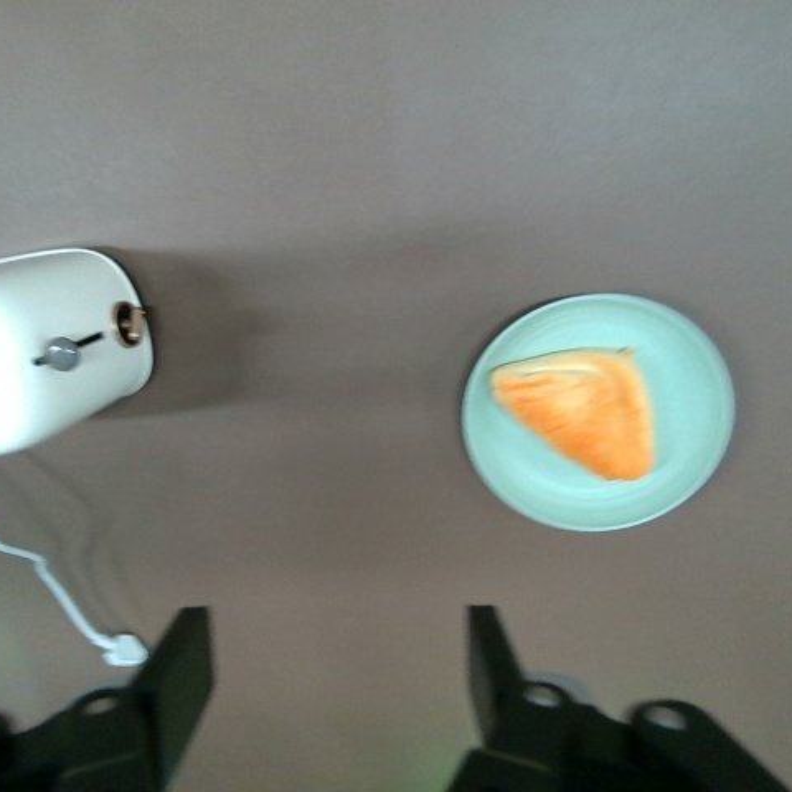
how far should the hand go to the side and up or down to be in front of the round dial @ (131, 322)
Answer in a sentence. Getting the TCP in line with the round dial @ (131, 322) takes 20.2 cm to the left and 6.7 cm up.
Measured only along the gripper's pointing direction, how far away from the fingertips is the round dial @ (131, 322)? Answer in a sentence. The forward distance from the fingertips along the approach axis to the round dial @ (131, 322) is 38.3 cm.
